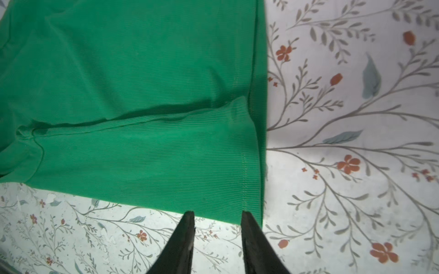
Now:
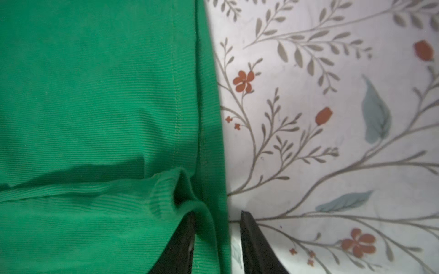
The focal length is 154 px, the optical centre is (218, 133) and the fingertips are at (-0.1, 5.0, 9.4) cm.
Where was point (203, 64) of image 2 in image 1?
[259, 36]
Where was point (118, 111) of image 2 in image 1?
[192, 68]
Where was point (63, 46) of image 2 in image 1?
[152, 20]
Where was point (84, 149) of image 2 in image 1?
[163, 95]
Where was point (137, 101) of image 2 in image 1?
[208, 60]
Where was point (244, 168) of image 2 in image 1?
[277, 113]
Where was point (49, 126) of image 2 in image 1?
[137, 78]
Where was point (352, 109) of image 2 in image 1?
[356, 75]
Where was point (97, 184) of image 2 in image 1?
[180, 113]
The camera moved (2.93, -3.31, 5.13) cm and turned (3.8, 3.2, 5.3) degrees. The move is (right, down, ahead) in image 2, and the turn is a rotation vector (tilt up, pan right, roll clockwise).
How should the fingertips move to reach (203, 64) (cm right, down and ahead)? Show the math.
In image 1: (259, 36)
Lens distortion: small
Corrected for the turn = (259, 36) rotated by (-3.8, -3.2, -5.3) degrees = (240, 48)
Shift in x = 240 - 203 = 37 px
Pixels from centre = 240 - 218 = 22 px
Depth = (focal length * move right - pixels from centre * move ahead) / shift = (154 * 2.93 - 22 * 5.13) / 37 = (451.22 - 112.86) / 37 = 338.36 / 37 = 9.1 cm
Right of the camera: about -0.8 cm
Down from the camera: about -3.9 cm
From the fingertips = (right, down, depth) - fingertips = (-0.8, -3.9, 9.1) - (-0.1, 5.0, 9.4) = (-0.7, -8.9, -0.3) cm
Would closing now pinch that exact spot? no
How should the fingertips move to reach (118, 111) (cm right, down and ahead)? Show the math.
In image 1: (192, 68)
Lens distortion: small
Corrected for the turn = (192, 68) rotated by (-3.8, -3.2, -5.3) degrees = (178, 82)
Shift in x = 178 - 118 = 60 px
Pixels from centre = 178 - 218 = -40 px
Depth = (focal length * move right - pixels from centre * move ahead) / shift = (154 * 2.93 - (-40) * 5.13) / 60 = (451.22 - (-205.2)) / 60 = 656.42 / 60 = 10.9 cm
Right of the camera: about -7.1 cm
Down from the camera: about -1.4 cm
From the fingertips = (right, down, depth) - fingertips = (-7.1, -1.4, 10.9) - (-0.1, 5.0, 9.4) = (-7.0, -6.4, 1.5) cm
Would closing now pinch that exact spot? no
